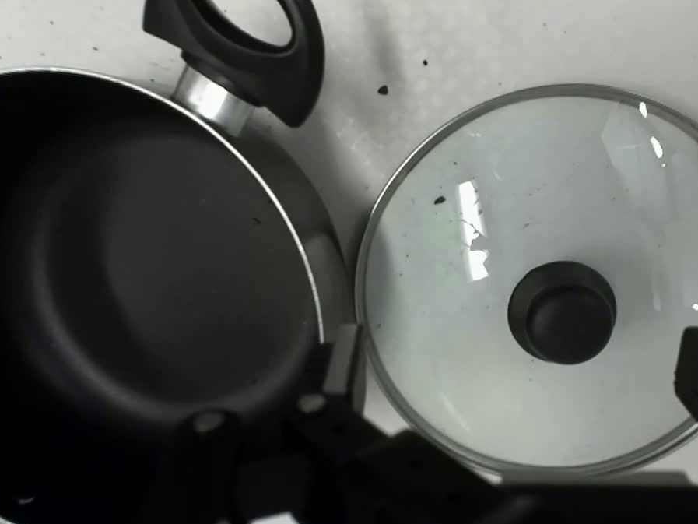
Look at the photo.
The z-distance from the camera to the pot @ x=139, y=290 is 386 mm.
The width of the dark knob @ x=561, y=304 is 58 mm.
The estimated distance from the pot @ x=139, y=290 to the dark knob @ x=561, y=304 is 276 mm.
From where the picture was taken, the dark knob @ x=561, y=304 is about 310 mm away.
